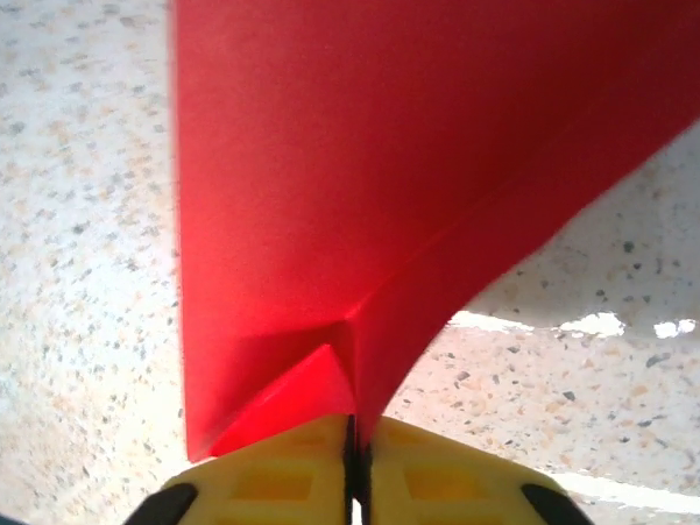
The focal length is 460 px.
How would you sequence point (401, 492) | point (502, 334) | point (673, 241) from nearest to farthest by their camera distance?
point (401, 492)
point (673, 241)
point (502, 334)

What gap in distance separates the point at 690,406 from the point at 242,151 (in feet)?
0.40

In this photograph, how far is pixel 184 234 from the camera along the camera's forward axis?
0.14m

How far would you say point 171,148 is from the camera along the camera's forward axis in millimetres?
128

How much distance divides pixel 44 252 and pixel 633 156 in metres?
0.19

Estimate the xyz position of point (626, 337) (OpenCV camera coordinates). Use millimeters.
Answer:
(62, 17, 102)

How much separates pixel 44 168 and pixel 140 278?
0.159 ft

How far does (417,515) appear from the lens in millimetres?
57

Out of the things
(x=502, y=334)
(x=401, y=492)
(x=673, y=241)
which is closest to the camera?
(x=401, y=492)

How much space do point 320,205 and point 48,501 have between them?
26.1cm

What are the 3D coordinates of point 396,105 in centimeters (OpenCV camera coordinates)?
(1.0, -3.3, 9.7)

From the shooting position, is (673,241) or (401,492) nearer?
(401,492)

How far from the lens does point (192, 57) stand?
0.11 m

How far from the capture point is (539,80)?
0.09 m

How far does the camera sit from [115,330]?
17.0 cm

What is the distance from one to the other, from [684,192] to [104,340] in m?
0.19

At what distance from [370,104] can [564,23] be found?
3.9cm

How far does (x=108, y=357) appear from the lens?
17.8 centimetres

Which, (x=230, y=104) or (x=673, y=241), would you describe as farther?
(x=230, y=104)

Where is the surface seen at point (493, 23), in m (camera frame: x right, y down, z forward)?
(0.026, -0.044, 0.084)

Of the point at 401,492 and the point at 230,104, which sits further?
the point at 230,104

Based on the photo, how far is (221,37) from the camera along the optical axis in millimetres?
107

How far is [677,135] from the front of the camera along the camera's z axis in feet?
0.28
